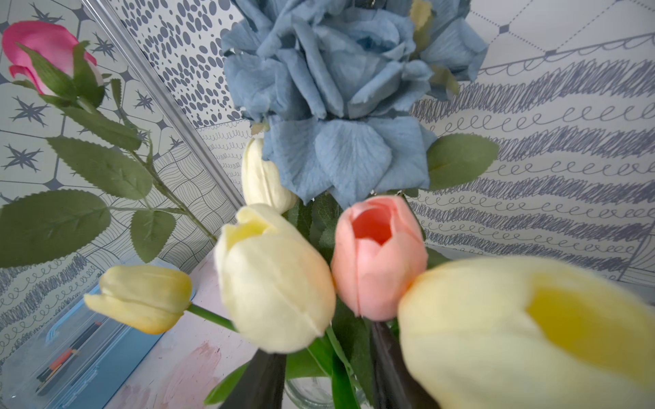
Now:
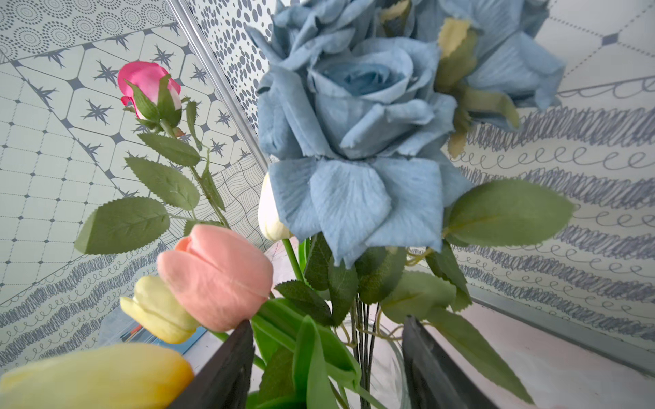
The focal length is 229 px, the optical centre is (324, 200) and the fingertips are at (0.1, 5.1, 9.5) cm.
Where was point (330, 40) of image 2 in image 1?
[330, 1]
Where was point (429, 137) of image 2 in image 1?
[417, 95]
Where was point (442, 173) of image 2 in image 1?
[420, 128]
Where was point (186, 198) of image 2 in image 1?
[134, 185]
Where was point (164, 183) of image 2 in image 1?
[104, 169]
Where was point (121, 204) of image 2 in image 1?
[38, 200]
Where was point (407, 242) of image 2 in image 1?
[405, 184]
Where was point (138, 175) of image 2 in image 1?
[68, 160]
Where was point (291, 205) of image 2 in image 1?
[296, 167]
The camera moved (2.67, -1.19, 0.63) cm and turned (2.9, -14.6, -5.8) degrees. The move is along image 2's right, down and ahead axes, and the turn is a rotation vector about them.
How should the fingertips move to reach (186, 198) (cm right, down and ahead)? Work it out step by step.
In image 1: (134, 185)
Lens distortion: small
Without the rotation = (134, 185) rotated by (-2.9, 14.6, 5.8) degrees = (219, 184)
Disparity in x = 219 - 186 = 33 px
Pixels from centre = 219 - 324 = -105 px
Depth = (focal length * move right - pixels from centre * move ahead) / disparity = (229 * 2.67 - (-105) * 0.63) / 33 = (611.43 - (-66.15)) / 33 = 677.58 / 33 = 20.5 cm
Right of the camera = (x - centre x) * depth / focal length = (186 - 324) * 20.5 / 229 = -12.4 cm
Down from the camera = (y - centre y) * depth / focal length = (198 - 200) * 20.5 / 229 = -0.2 cm
Offset = (right, down, depth) - fingertips = (-12.4, -0.2, 20.5) - (0.1, 5.1, 9.5) = (-12.5, -5.3, 11.0) cm
Would the fingertips close on that exact spot? no
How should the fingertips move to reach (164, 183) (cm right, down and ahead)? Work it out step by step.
In image 1: (104, 169)
Lens distortion: small
Without the rotation = (104, 169) rotated by (-2.9, 14.6, 5.8) degrees = (199, 170)
Disparity in x = 199 - 164 = 35 px
Pixels from centre = 199 - 324 = -125 px
Depth = (focal length * move right - pixels from centre * move ahead) / disparity = (229 * 2.67 - (-125) * 0.63) / 35 = (611.43 - (-78.75)) / 35 = 690.18 / 35 = 19.7 cm
Right of the camera ~ -13.7 cm
Down from the camera ~ -1.3 cm
Offset = (right, down, depth) - fingertips = (-13.7, -1.3, 19.7) - (0.1, 5.1, 9.5) = (-13.8, -6.4, 10.2) cm
Would the fingertips close on that exact spot? no
